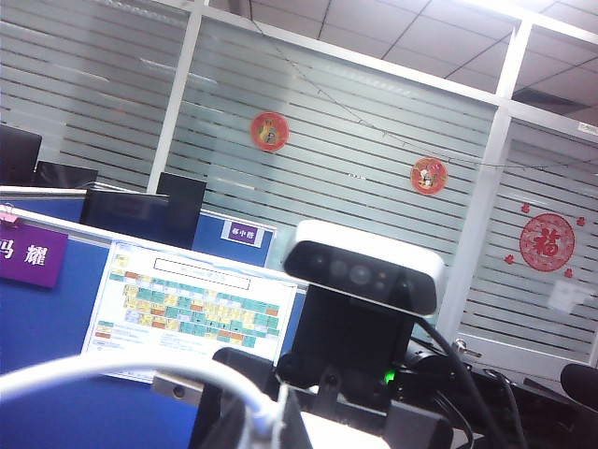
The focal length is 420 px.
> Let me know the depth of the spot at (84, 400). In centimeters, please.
61.0 centimeters.
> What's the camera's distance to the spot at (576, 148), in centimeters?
Approximately 165.1 centimeters.
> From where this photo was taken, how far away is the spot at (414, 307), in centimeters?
It's roughly 18.8 centimeters from the lens.
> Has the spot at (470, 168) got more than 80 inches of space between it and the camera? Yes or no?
No
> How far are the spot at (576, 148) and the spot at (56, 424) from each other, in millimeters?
They're about 1841 millimeters apart.
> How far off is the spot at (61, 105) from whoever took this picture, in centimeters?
Roughly 154.4 centimeters.
